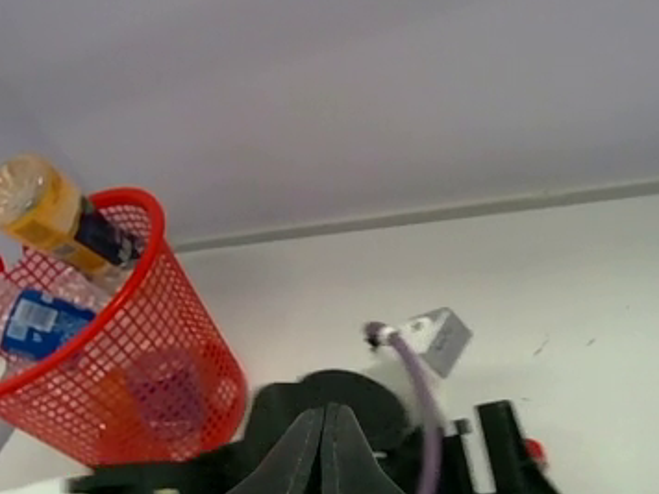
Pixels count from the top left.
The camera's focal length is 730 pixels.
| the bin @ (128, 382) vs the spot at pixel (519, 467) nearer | spot at pixel (519, 467) |
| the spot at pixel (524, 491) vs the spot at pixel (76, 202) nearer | spot at pixel (524, 491) |
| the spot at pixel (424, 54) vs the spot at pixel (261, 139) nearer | spot at pixel (424, 54) |
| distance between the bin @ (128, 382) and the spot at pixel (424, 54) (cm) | 42.1 |
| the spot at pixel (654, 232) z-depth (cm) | 67.2 |
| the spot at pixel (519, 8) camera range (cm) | 67.5 |
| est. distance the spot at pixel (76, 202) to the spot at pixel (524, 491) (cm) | 41.5 |
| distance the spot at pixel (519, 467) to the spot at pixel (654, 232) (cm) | 37.4 |
